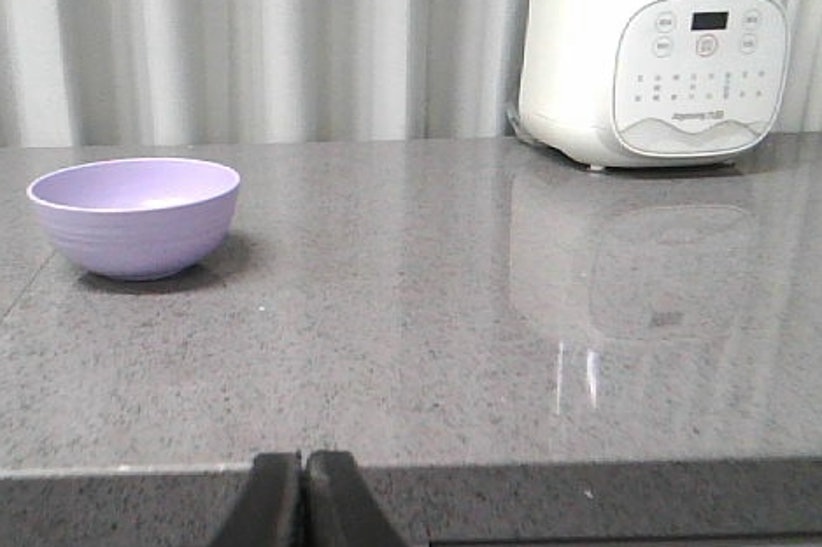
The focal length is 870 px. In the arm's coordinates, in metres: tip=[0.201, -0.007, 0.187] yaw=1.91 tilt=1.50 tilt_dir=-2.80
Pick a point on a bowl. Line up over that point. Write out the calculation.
Bowl: pixel (128, 220)
Where the gripper would land: below the image
Error right in the image ≈ -0.101 m
Error up in the image ≈ 0.374 m
Image right, in the arm's axes = (cos(yaw), sin(yaw)) = (cos(1.91), sin(1.91)) = (-0.333, 0.943)
Image up, in the arm's axes = (-sin(yaw), cos(yaw)) = (-0.943, -0.333)
Move = error right × image right + error up × image up = -0.101 × (-0.333, 0.943) + 0.374 × (-0.943, -0.333) = (-0.319, -0.220) m
New position = tip + move = (0.201, -0.007) + (-0.319, -0.220) = (-0.118, -0.227) m
Distance to move = √((-0.319)² + (-0.220)²) = 0.388 m
Lined up to begin with (within 0.02 m)? 0.388 ≥ 0.02, so no
